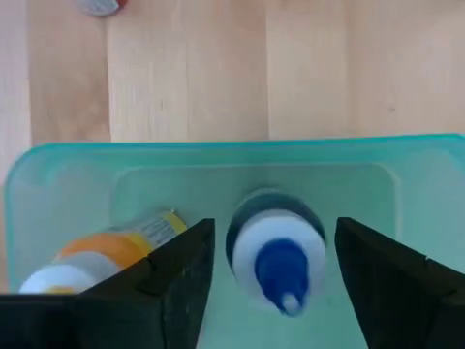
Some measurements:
If the image were rotated 90 degrees counterclockwise, would the blue-capped bottle located at (276, 261) be below or above the orange bottle located at (97, 257)? -> Above.
If things can only be pushed rightward in the camera's view, which of the blue-capped bottle located at (276, 261) or the orange bottle located at (97, 257) should be pushed to widen the gap between them? -> The blue-capped bottle.
